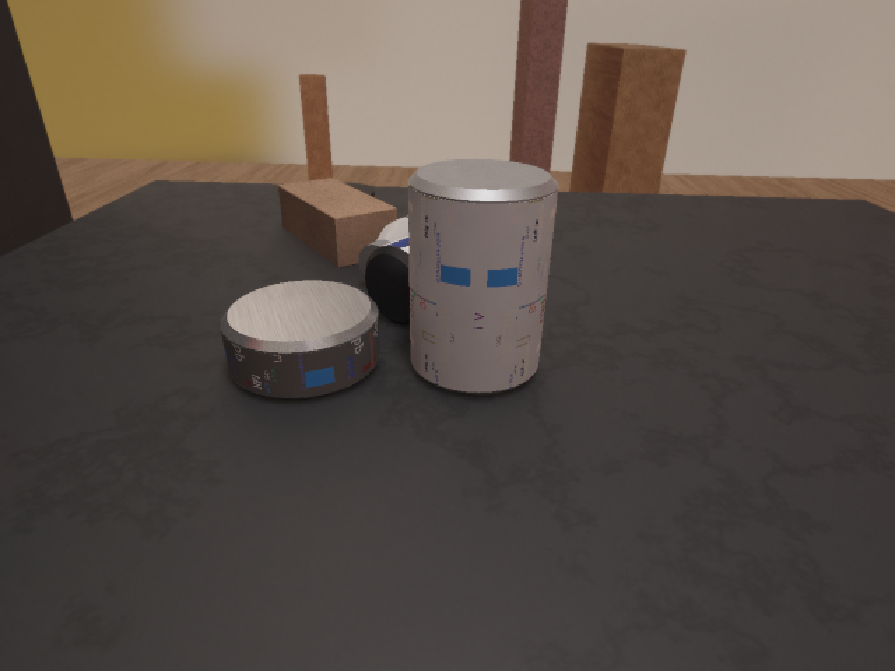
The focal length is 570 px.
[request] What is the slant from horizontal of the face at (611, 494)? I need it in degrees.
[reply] 0°
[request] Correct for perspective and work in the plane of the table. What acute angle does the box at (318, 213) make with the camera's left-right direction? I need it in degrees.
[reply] 55°
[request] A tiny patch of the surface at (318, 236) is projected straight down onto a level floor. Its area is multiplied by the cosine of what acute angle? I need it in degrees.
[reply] 90°
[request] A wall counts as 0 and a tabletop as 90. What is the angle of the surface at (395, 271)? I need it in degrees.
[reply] 0°
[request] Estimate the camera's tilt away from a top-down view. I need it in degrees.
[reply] 61°
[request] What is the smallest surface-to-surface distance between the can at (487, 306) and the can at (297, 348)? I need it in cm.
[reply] 1.8 centimeters
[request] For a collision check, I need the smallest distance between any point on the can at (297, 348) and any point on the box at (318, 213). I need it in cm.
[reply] 10.2 centimeters
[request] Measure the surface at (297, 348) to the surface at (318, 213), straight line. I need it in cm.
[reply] 21.4 centimeters
